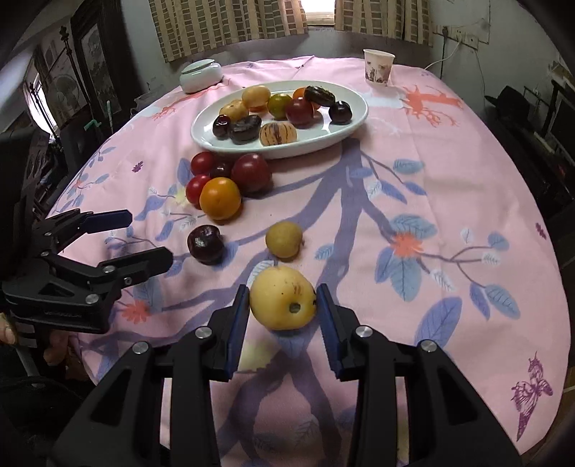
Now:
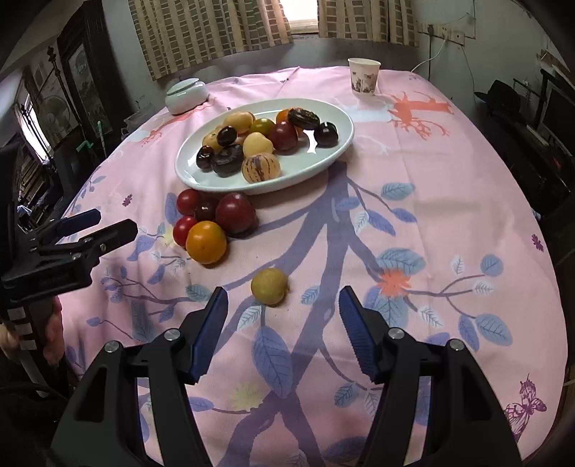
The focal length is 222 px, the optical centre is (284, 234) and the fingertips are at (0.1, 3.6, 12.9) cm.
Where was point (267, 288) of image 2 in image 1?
[283, 237]
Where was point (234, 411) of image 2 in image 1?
[240, 370]
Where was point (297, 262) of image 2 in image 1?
[311, 221]
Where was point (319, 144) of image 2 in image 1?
[333, 121]
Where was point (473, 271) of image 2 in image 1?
[481, 243]
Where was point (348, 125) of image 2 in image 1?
[362, 105]
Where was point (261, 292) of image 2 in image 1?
[277, 241]
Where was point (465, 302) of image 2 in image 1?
[475, 270]
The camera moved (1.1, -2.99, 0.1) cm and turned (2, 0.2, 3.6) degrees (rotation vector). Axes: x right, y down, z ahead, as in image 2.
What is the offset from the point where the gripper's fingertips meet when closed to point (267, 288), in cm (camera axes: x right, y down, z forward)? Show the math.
In image 1: (283, 237)
Lens distortion: small
With the camera's turn undone = (283, 237) rotated by (-2, -0.2, -3.6) degrees = (283, 245)
Shift in y = 245 − 288 = -43 px
Pixels from centre = 245 − 234 = 11 px
Depth = (focal length × move down − pixels from centre × move ahead) / shift = (222 × (-2.99) − 11 × 0.1) / (-43) = (-663.78 − 1.1) / (-43) = -664.88 / (-43) = 15.5 cm
Right of the camera = (x − centre x) × depth / focal length = (267 − 284) × 15.5 / 222 = -1.2 cm
Down from the camera = (y − centre y) × depth / focal length = (288 − 234) × 15.5 / 222 = 3.8 cm
From the fingertips = (right, down, depth) − fingertips = (-1.2, 3.8, 15.5) − (0.1, 3.6, 12.9) = (-1.3, 0.2, 2.6) cm
If I closed now, would that point be between the fingertips? no
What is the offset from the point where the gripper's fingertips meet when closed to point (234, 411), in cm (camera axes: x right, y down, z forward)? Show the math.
In image 1: (240, 370)
Lens distortion: too large to triangulate
Estimated depth ≈ 11.3 cm
Right of the camera ≈ -3.4 cm
Down from the camera ≈ 12.1 cm
From the fingertips = (right, down, depth) − fingertips = (-3.4, 12.1, 11.3) − (0.1, 3.6, 12.9) = (-3.5, 8.5, -1.6) cm
If I closed now, would that point be between the fingertips? no
